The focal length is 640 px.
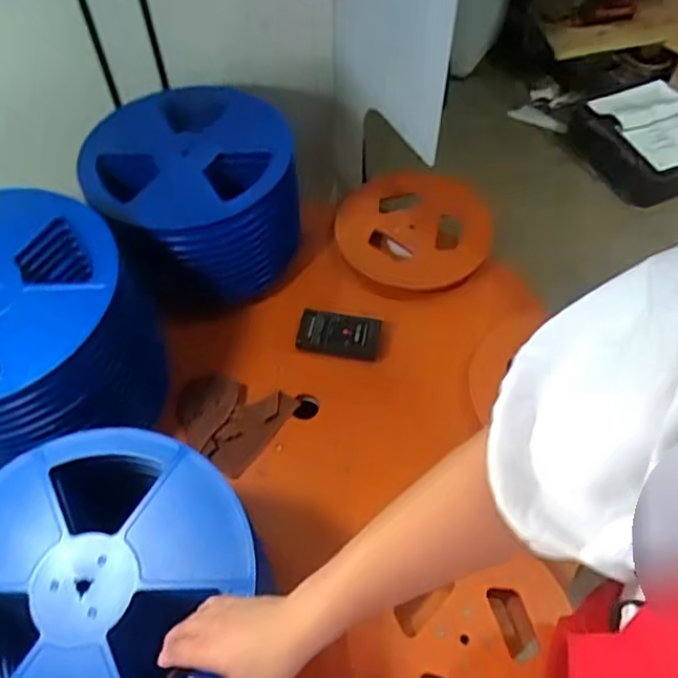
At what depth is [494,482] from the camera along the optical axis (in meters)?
0.382

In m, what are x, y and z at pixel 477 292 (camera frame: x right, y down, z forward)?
(0.215, -0.073, 0.999)

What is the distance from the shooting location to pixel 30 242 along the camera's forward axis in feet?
2.556

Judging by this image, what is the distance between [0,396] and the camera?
25.98 inches

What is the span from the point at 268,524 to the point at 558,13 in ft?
4.358

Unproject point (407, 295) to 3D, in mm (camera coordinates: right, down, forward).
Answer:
(110, -70, 1028)

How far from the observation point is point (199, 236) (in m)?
0.893

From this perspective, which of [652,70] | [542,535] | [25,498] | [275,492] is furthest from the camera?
[652,70]

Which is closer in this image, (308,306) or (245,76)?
(308,306)

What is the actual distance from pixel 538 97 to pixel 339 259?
0.953 m

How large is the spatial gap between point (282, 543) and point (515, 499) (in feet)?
1.863

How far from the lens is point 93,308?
27.79 inches

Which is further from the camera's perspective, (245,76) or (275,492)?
(245,76)

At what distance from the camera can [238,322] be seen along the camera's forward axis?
0.977 m

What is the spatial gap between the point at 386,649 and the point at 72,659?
13.64 inches

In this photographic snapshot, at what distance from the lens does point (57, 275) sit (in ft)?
2.668

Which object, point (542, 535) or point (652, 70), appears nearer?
point (542, 535)

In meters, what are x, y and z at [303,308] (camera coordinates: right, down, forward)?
(-0.055, -0.049, 1.009)

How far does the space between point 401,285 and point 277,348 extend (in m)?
0.224

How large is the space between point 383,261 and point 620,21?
36.92 inches

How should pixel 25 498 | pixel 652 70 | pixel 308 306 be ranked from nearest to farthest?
pixel 25 498, pixel 308 306, pixel 652 70

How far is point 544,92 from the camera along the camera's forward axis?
64.48 inches

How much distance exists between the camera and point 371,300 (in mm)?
1034
